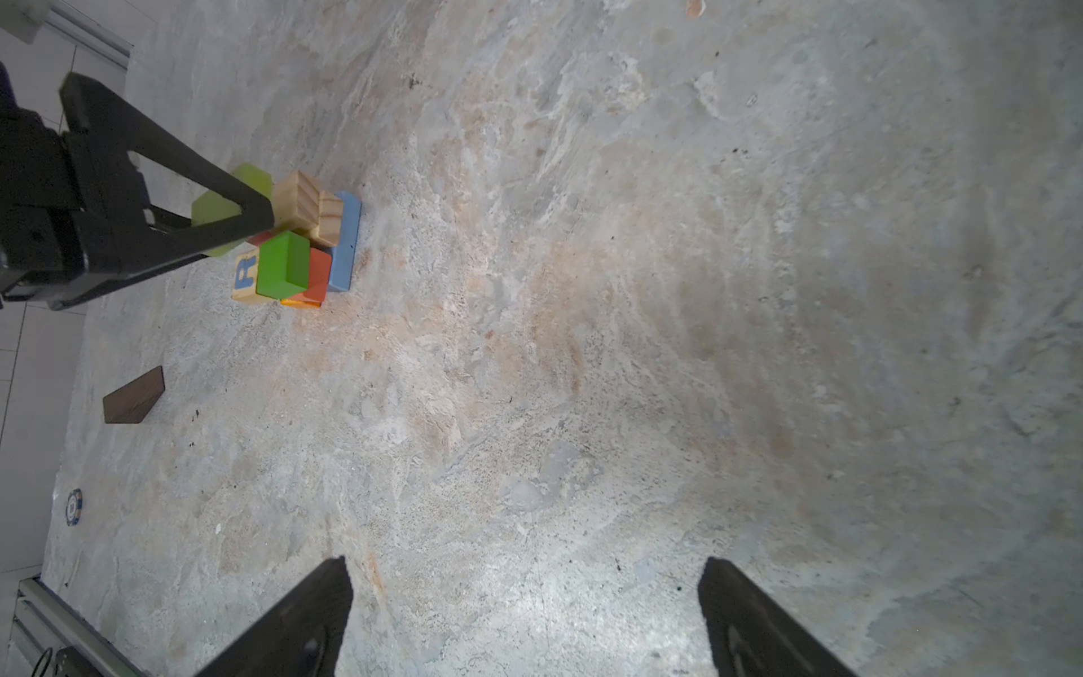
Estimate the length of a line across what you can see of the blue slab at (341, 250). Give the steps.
True size ≈ 6.5 cm
Opposite edges: (336, 291), (350, 193)
Size in pixels = √((350 - 336)² + (291 - 193)²) = 99 px
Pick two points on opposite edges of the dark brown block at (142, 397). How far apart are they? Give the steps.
True size ≈ 6.8 cm
Opposite edges: (104, 419), (164, 385)
Size in pixels = √((164 - 104)² + (419 - 385)²) = 69 px
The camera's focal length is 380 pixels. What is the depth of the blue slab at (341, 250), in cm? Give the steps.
Distance from the camera = focal length · true size / size in pixels = 380 · 6.5 / 99 = 24.9 cm
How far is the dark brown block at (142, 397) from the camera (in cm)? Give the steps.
Distance from the camera = focal length · true size / size in pixels = 380 · 6.8 / 69 = 37.4 cm
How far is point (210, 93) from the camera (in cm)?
41.3
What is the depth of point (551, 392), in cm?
18.3
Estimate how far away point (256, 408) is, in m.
0.301
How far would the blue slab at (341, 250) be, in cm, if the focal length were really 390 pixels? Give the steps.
Distance from the camera = focal length · true size / size in pixels = 390 · 6.5 / 99 = 25.6 cm
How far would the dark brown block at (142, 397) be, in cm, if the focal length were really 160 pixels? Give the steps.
Distance from the camera = focal length · true size / size in pixels = 160 · 6.8 / 69 = 15.8 cm
